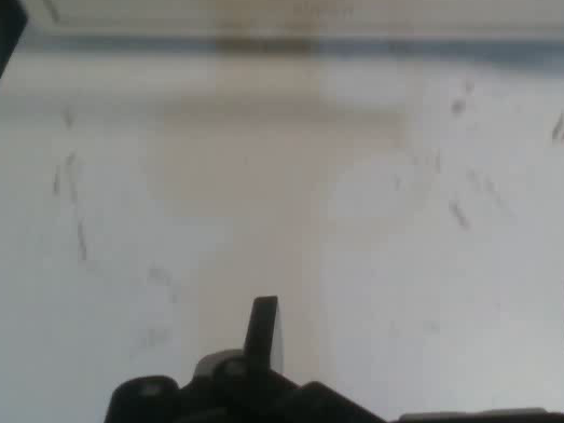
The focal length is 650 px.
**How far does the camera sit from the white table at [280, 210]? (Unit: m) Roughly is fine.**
0.47

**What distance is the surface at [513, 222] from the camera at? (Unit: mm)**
466

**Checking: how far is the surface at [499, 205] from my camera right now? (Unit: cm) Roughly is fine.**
47

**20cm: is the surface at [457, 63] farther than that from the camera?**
yes

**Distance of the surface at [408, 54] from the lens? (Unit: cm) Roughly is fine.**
52

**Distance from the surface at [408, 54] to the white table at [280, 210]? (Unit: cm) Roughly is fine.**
17

